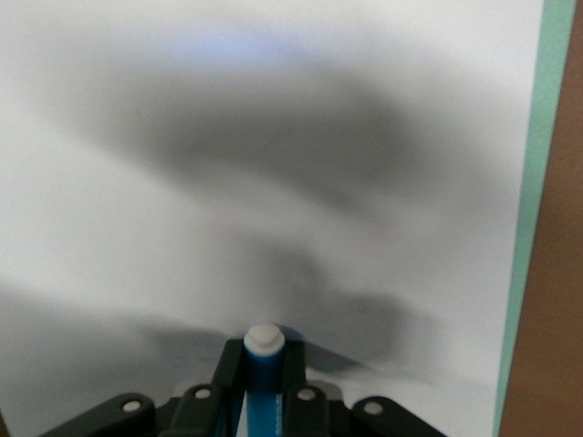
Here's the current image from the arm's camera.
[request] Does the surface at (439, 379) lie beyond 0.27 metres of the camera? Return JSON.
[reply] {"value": false}
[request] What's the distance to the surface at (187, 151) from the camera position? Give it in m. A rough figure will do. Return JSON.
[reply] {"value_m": 0.13}
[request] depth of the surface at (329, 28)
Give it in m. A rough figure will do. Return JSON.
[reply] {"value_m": 0.12}
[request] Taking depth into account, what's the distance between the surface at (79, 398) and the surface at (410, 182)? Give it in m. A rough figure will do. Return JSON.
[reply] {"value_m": 0.17}
